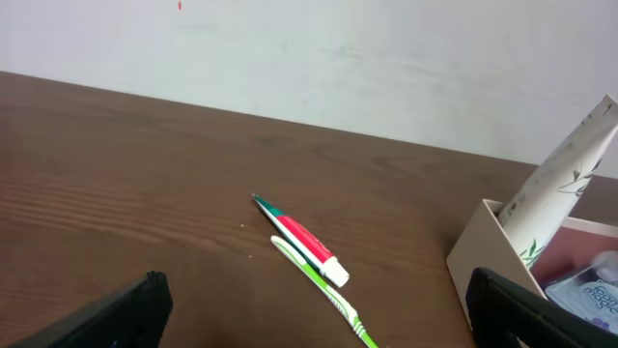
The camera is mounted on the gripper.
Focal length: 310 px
From this vantage point, how far off is the tube at x=559, y=184? Use a full sentence. The z-distance from the camera to the tube at x=559, y=184 is 25.3 cm.
Not the pixel distance, the real one: how far is the green toothbrush at x=340, y=302 from the tube at x=559, y=184? Use a full sentence. The straight-line distance between the green toothbrush at x=340, y=302 and the tube at x=559, y=184 is 20.8 cm.
Quick one: depth of the green toothbrush at x=340, y=302? Use a full sentence. Relative to the camera, the green toothbrush at x=340, y=302 sits at a depth of 28.1 cm.
How far is the red-green toothpaste at x=304, y=240 from me, looking through this camera? Use a full sentence. The range from the camera to the red-green toothpaste at x=304, y=240 is 32.2 cm.
Determine whether pixel x=278, y=228 or pixel x=533, y=315 is closer to the camera. Use a full sentence. For pixel x=278, y=228 versus pixel x=533, y=315, closer to the camera is pixel x=533, y=315.
Measure how far the red-green toothpaste at x=304, y=240 and pixel x=427, y=29 are from each other. Use a full sentence. A string stretched from the red-green toothpaste at x=304, y=240 to pixel x=427, y=29 would measure 43.1 cm.
